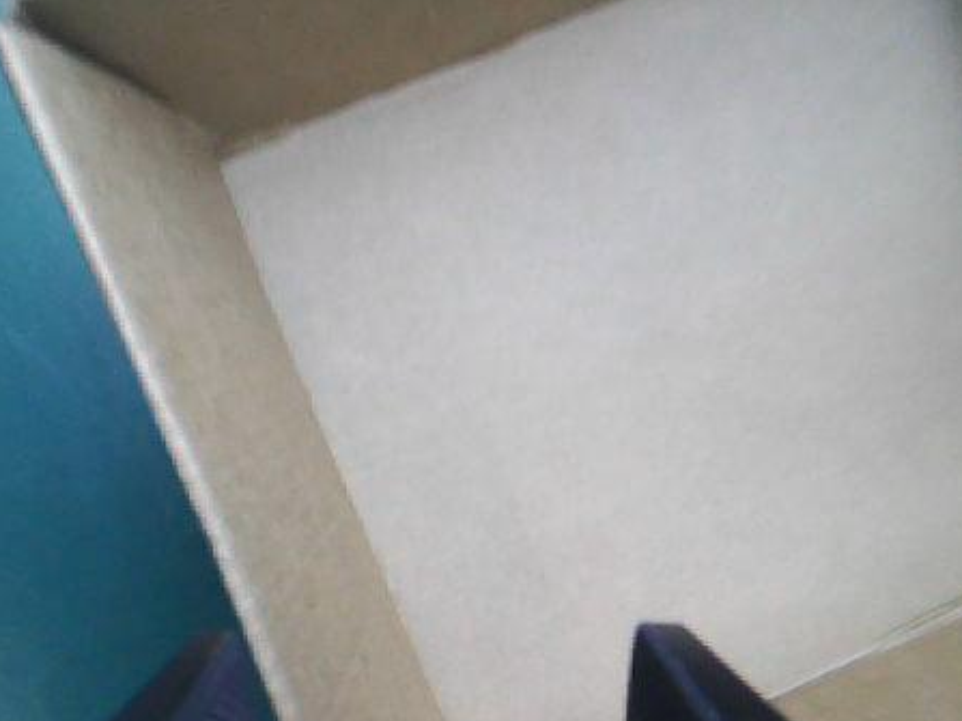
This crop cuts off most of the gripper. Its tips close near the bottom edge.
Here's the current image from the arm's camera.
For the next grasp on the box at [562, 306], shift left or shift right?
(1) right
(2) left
1
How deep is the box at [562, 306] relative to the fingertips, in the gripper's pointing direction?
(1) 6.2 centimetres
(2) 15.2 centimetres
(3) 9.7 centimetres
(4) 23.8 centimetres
2
